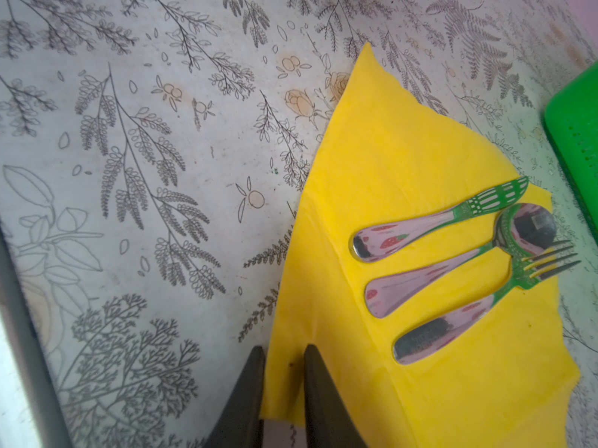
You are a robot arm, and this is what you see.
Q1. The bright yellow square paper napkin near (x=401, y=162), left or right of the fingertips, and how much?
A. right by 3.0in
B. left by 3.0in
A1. A

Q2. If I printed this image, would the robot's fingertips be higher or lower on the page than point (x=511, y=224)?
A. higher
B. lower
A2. B

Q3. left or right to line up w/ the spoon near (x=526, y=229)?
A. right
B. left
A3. A

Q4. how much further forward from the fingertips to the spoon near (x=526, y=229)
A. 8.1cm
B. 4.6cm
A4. A

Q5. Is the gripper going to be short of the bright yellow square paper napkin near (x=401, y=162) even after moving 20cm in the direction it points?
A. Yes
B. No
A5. B

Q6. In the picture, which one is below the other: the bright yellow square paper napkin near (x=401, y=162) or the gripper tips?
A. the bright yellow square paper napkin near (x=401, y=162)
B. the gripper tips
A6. B

